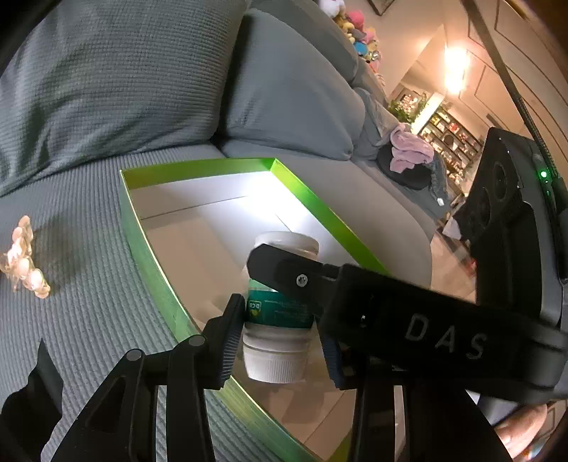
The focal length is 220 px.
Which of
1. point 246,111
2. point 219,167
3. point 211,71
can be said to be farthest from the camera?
point 246,111

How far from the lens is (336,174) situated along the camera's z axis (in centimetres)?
61.7

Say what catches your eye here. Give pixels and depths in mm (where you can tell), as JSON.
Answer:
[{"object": "green label", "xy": [279, 313], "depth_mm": 95}, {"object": "grey sofa seat", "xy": [89, 320]}]

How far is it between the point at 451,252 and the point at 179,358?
385.5 cm

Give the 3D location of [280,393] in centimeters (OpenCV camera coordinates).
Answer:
(-0.1, 12.5, 15.3)

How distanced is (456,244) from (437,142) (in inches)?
75.76

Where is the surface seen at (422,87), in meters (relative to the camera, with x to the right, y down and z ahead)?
(2.647, -2.909, 2.669)

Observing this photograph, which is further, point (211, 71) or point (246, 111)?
point (246, 111)

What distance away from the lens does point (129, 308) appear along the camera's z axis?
144 mm

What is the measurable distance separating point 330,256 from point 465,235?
3.52 metres

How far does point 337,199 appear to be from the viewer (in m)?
0.49

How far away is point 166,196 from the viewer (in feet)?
0.66

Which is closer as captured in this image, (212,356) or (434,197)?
(212,356)

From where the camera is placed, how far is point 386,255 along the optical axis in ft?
1.42

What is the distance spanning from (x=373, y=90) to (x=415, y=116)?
3.24 metres

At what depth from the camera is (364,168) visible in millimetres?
920

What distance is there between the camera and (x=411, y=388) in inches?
1.84

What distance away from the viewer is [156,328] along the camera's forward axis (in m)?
0.15
